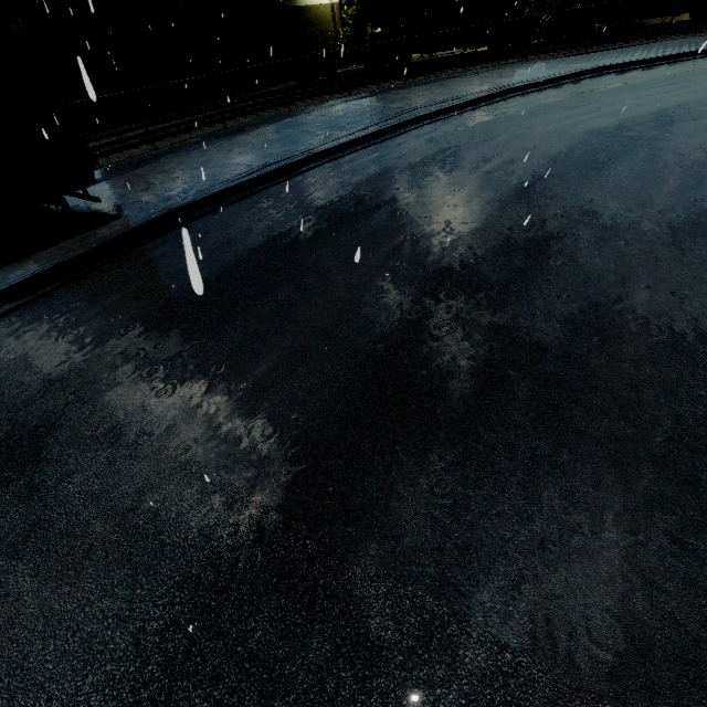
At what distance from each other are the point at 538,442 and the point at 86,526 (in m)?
4.17

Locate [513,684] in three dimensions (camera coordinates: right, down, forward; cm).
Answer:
(96, 198, 212)

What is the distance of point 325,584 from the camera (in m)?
2.62

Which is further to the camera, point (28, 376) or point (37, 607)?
point (28, 376)

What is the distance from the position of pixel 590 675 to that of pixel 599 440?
5.80 feet

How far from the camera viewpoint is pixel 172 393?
4.30 meters

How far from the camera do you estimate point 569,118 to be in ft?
37.4

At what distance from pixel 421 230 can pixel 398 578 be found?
5866 millimetres

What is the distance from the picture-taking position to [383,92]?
20172 mm

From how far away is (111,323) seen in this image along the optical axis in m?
5.67

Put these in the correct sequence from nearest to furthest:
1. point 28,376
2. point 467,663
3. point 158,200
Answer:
point 467,663 < point 28,376 < point 158,200

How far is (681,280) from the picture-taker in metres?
4.72

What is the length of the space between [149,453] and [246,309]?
8.28ft

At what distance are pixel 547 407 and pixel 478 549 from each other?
1.61 metres

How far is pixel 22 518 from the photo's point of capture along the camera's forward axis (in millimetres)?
3312

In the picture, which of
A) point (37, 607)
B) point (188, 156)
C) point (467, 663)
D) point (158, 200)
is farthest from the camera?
point (188, 156)

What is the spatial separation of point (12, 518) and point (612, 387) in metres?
5.97

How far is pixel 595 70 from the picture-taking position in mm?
16594

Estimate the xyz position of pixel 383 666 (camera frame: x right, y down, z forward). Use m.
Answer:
(0.19, 1.99, 2.24)

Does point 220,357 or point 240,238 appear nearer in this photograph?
point 220,357

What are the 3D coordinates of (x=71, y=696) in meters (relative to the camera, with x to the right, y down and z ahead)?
(-1.85, 2.25, 2.32)

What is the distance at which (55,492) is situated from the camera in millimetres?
3482

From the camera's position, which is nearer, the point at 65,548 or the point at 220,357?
the point at 65,548
